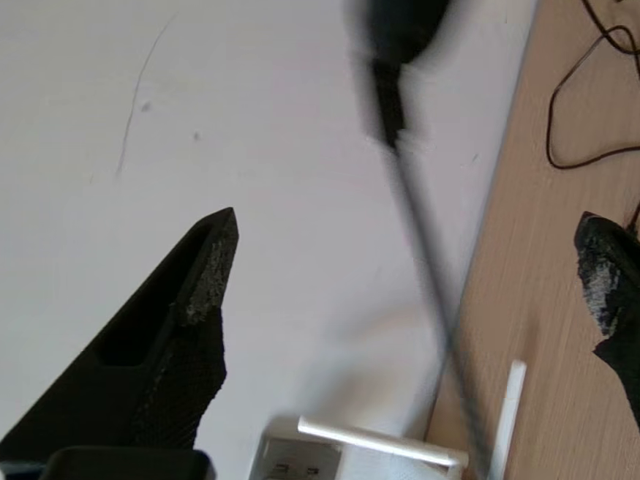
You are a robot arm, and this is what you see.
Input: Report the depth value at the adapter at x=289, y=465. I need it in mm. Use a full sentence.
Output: The distance from the camera to the adapter at x=289, y=465 is 474 millimeters.
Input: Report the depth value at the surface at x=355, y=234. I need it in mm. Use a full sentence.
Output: The distance from the camera to the surface at x=355, y=234 is 498 millimeters.
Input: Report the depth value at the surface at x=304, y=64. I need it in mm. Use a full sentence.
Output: The distance from the camera to the surface at x=304, y=64 is 487 millimeters.
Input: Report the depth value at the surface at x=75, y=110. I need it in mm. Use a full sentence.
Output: The distance from the camera to the surface at x=75, y=110 is 431 millimeters.
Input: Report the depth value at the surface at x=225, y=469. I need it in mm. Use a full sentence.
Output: The distance from the camera to the surface at x=225, y=469 is 459 millimeters.
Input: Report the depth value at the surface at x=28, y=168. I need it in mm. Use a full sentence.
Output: The distance from the camera to the surface at x=28, y=168 is 419 millimeters.
